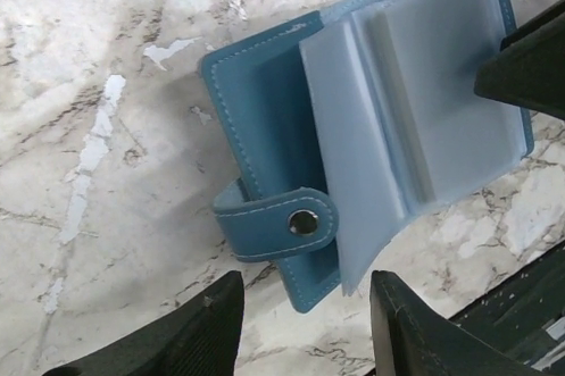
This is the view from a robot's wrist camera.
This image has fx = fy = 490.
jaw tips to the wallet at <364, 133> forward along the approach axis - 3.0in
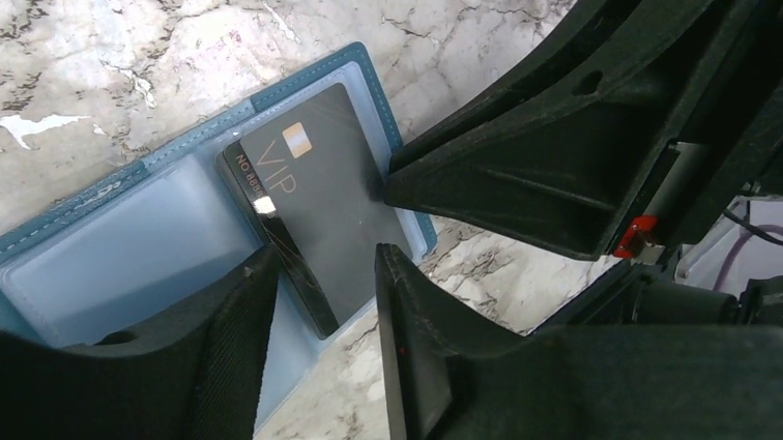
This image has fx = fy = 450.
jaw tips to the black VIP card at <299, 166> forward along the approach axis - 1.3in
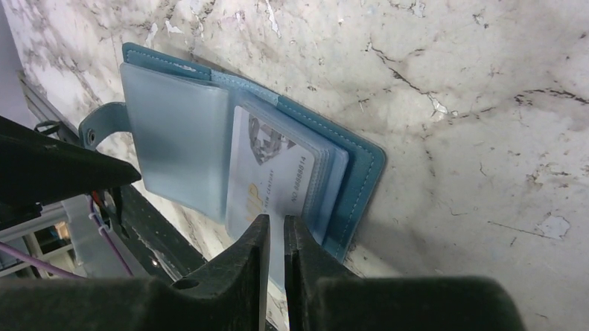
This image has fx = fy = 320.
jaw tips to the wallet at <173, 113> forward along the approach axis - 2.4in
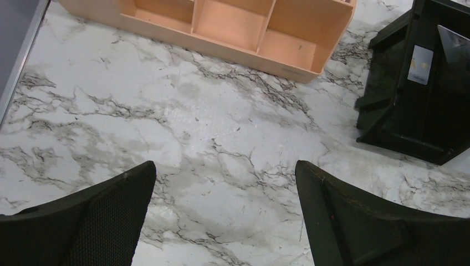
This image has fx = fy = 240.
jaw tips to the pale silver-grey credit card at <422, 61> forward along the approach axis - 8.8in
